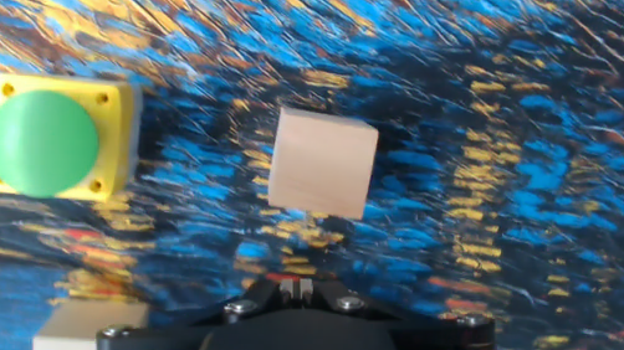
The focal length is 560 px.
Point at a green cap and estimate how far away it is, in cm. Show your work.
Position in the image: (39, 139)
Endpoints: (13, 98), (70, 188)
Apparent size = √((70 − 13)² + (188 − 98)²) = 107 px
Physical size ≈ 5.7 cm
Distance = focal length × physical size / apparent size = 560 × 5.7 / 107 = 29.8 cm
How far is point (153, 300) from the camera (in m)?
0.407
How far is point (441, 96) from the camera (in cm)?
40.7
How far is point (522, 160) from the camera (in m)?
0.417
